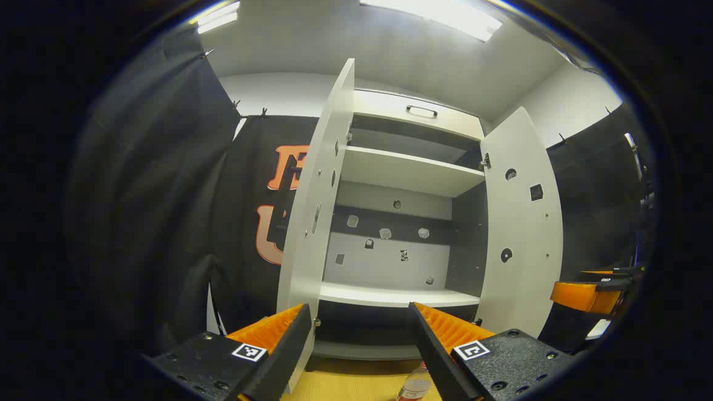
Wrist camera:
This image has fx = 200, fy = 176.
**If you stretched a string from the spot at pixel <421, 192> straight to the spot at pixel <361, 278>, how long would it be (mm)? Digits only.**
459

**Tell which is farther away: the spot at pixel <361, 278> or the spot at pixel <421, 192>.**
spot at pixel <421, 192>

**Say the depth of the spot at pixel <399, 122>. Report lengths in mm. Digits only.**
598

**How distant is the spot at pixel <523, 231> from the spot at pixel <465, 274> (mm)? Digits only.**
303

